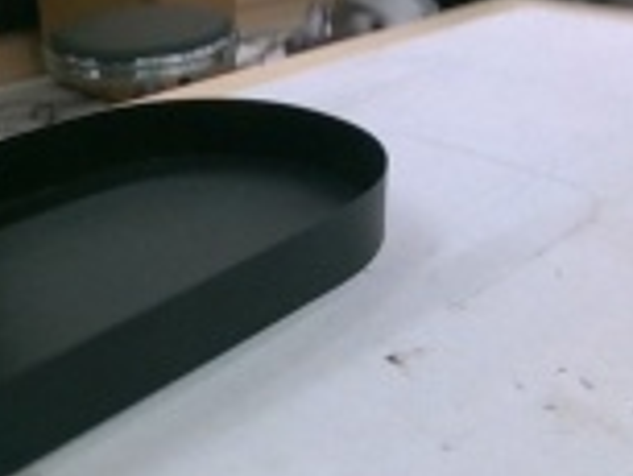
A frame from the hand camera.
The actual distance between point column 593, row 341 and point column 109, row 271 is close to 18 cm.
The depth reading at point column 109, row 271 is 34 cm.
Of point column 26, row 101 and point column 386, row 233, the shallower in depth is point column 386, row 233.
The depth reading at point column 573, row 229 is 37 cm.
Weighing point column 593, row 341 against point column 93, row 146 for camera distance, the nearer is point column 593, row 341.
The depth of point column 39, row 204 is 39 cm.
